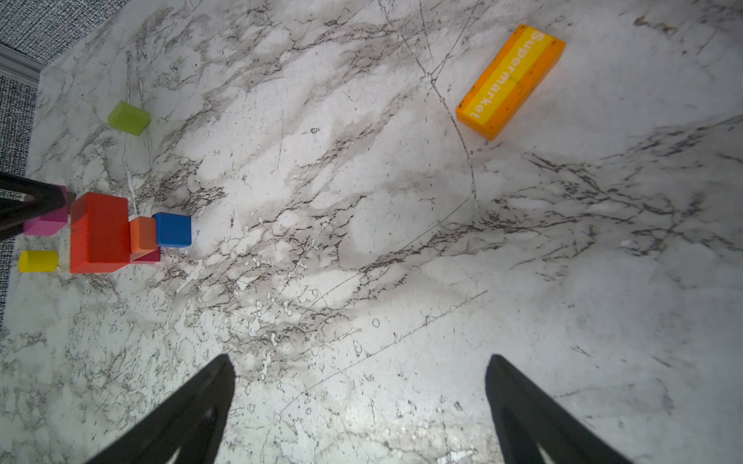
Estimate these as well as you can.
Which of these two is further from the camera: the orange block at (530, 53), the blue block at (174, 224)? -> the blue block
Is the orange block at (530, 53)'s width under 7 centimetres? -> yes
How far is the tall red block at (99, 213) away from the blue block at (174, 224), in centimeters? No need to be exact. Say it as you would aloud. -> five centimetres
